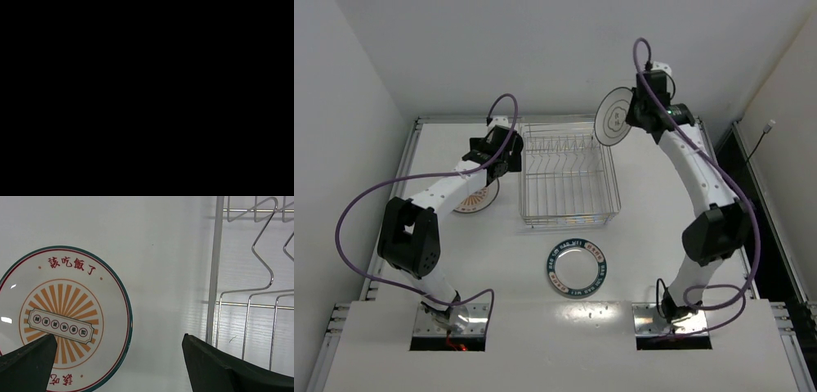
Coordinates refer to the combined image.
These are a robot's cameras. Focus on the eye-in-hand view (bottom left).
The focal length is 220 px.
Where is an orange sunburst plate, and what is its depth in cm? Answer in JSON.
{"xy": [59, 320], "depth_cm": 30.3}
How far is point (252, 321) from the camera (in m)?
0.269
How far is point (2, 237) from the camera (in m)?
0.321
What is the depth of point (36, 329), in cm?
30.7
